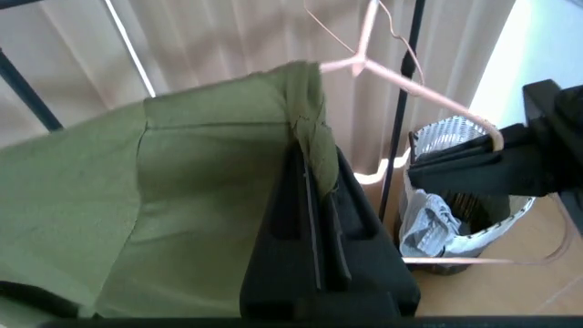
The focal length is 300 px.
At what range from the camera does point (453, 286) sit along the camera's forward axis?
112.7cm

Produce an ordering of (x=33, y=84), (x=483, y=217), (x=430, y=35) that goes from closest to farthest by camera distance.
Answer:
1. (x=33, y=84)
2. (x=430, y=35)
3. (x=483, y=217)

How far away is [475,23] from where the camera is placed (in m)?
1.011

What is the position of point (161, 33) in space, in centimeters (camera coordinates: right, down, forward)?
(-29.6, -30.9, 70.7)

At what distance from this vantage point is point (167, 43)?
724 millimetres

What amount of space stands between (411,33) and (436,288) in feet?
3.005

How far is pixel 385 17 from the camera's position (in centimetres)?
88.1

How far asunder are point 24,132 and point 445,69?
1.319 meters

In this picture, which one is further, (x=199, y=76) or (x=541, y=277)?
(x=541, y=277)

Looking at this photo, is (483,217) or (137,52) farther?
(483,217)

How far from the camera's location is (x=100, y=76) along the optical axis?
713 mm

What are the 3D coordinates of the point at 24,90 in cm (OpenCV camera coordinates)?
(-37.0, -10.3, 42.1)

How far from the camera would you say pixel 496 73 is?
1.203 metres

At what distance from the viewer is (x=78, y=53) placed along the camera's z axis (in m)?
0.666

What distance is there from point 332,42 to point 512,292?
1109mm

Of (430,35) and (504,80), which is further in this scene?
(504,80)

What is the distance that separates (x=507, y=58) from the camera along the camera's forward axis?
3.833ft

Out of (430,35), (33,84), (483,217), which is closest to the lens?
(33,84)

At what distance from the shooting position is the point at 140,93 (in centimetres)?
77.9

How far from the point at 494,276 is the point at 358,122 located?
0.791m

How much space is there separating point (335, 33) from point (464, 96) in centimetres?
70.4

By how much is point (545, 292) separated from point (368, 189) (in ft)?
2.423

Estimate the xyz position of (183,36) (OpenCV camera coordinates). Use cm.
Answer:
(-25.2, -30.9, 72.7)
